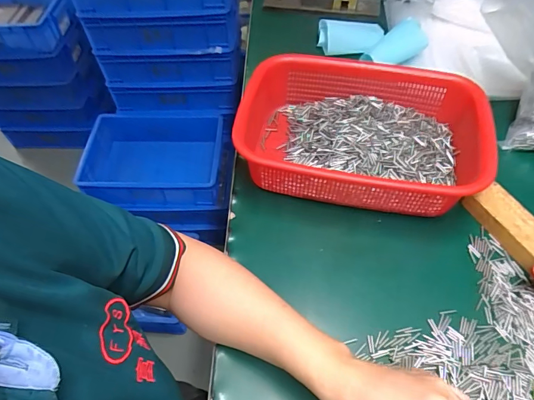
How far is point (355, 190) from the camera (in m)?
0.447
